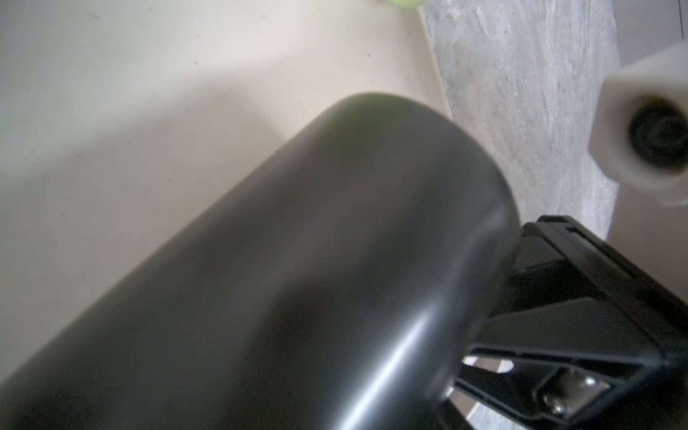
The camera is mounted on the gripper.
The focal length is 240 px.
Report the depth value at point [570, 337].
The depth is 8.5 centimeters.
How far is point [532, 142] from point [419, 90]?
Roughly 15.6 centimeters.
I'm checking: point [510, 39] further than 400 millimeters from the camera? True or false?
false
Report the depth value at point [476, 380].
Depth: 11.5 centimeters.
